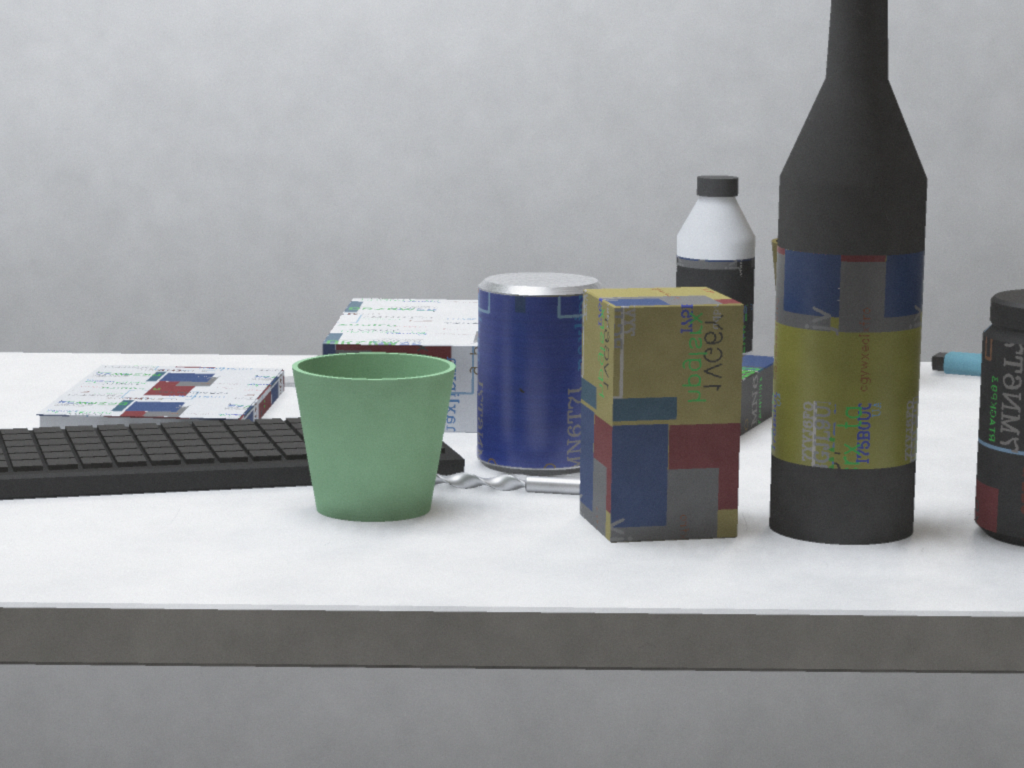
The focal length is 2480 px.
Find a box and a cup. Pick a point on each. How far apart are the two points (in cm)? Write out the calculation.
Box: at (660, 413), depth ≈ 127.0 cm
Cup: at (373, 431), depth ≈ 130.0 cm
Offset across the image ≈ 14.9 cm
Depth offset = 130.0 - 127.0 = 3.0 cm
Total distance = √(offset across the image² + depth offset²) = √(14.9² + 3.0²) = 15.2 cm
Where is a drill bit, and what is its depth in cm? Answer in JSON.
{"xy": [514, 483], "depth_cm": 139.2}
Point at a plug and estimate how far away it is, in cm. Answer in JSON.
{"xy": [957, 363], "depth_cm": 179.1}
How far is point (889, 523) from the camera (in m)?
1.282
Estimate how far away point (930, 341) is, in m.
2.189
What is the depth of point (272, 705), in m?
2.243
